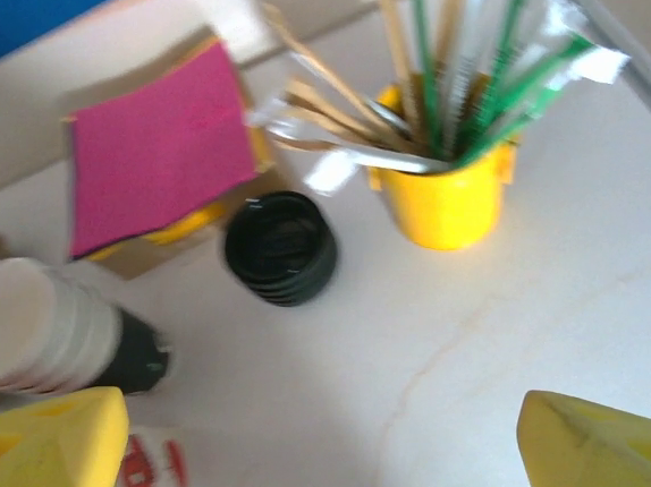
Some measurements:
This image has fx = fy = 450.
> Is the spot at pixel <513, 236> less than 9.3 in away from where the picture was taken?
No
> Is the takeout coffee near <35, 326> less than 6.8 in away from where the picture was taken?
No
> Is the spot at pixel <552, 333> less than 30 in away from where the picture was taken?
Yes
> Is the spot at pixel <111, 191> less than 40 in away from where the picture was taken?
Yes
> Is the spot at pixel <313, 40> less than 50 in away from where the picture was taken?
Yes
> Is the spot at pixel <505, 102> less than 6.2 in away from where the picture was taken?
No
